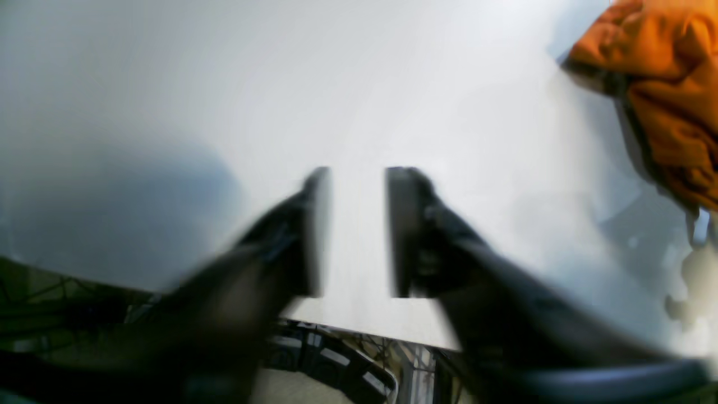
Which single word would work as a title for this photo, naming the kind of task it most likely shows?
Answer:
Laundry
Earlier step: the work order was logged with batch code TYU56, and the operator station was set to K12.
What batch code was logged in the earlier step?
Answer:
The batch code logged was TYU56.
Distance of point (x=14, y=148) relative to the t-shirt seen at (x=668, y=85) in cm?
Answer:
Roughly 46.5 centimetres.
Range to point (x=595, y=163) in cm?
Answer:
Roughly 21.6 centimetres.
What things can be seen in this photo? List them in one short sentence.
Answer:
There is a crumpled orange cloth on a white table, two dark gripper fingers, and some cables and dark equipment below the table edge.
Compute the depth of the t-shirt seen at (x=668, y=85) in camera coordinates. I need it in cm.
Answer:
Roughly 22.9 centimetres.
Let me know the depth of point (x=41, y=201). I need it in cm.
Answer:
Roughly 18.7 centimetres.
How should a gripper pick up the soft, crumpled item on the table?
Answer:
Pinch a fold and lift
